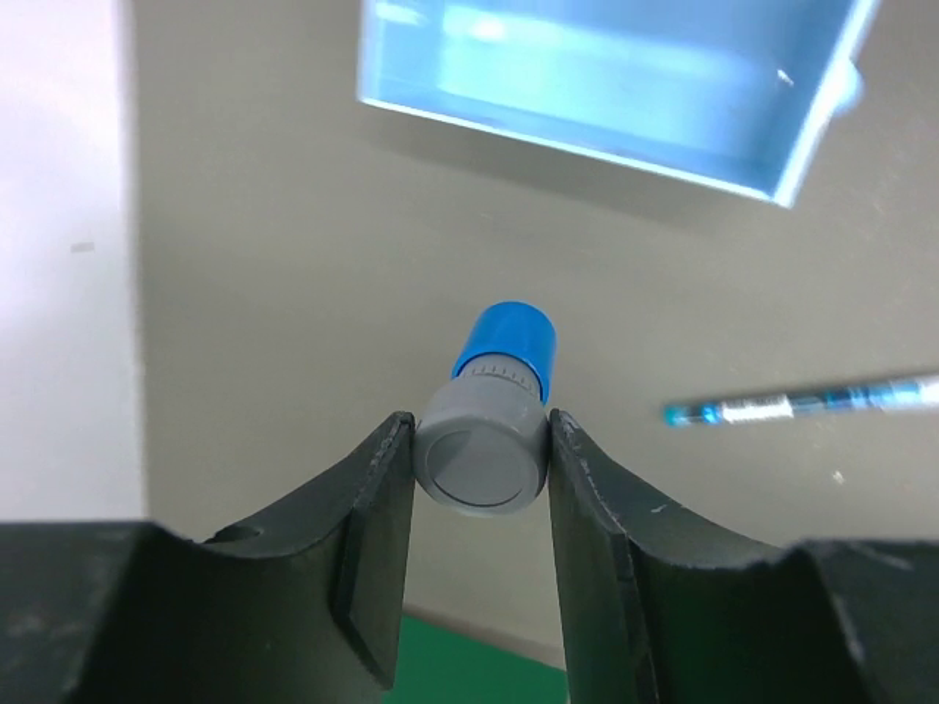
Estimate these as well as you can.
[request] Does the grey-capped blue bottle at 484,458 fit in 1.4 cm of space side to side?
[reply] No.
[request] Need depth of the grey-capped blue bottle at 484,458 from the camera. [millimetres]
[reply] 130 mm.
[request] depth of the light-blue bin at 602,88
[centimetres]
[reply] 26.2 cm.
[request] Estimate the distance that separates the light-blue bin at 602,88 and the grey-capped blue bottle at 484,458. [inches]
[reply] 8.0 in.
